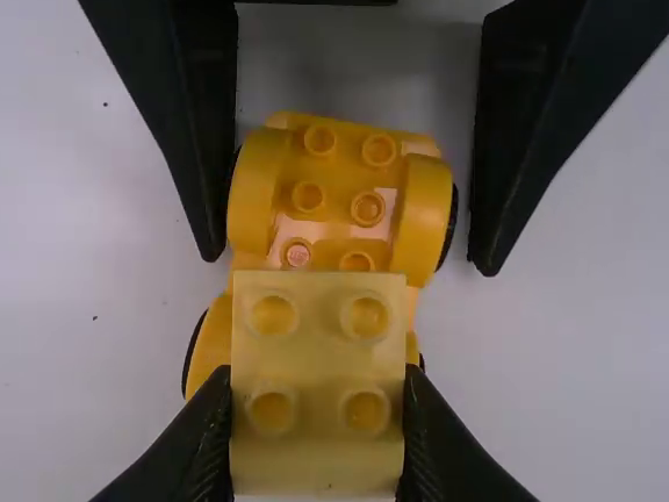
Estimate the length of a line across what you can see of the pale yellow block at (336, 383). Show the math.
Physical span ≈ 3.1 cm
Edge pixels: (231, 382), (401, 385)
Span in the image = √((401 - 231)² + (385 - 382)²) = 170 px
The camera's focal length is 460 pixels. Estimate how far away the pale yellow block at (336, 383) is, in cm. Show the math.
Distance = focal length × physical span / span in the image = 460 × 3.1 / 170 = 8.4 cm
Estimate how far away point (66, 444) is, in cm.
14.0
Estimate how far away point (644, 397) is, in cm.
13.4
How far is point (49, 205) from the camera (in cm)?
15.0
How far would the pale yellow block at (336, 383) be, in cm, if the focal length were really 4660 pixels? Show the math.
Distance = focal length × physical span / span in the image = 4660 × 3.1 / 170 = 85.0 cm
